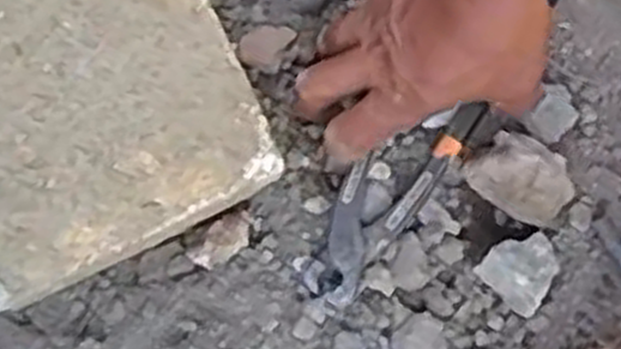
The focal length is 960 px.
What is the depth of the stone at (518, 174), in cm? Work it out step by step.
Endpoints: (480, 150), (567, 206)
Real span ≈ 5.7 cm
Span in the image = √((567 - 480)² + (206 - 150)²) = 103 px
Depth = focal length · real span / span in the image = 960 · 5.7 / 103 = 53.1 cm
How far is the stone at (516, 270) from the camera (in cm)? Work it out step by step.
Endpoints: (494, 293), (548, 239)
Real span ≈ 4.1 cm
Span in the image = √((548 - 494)² + (293 - 239)²) = 76 px
Depth = focal length · real span / span in the image = 960 · 4.1 / 76 = 51.8 cm
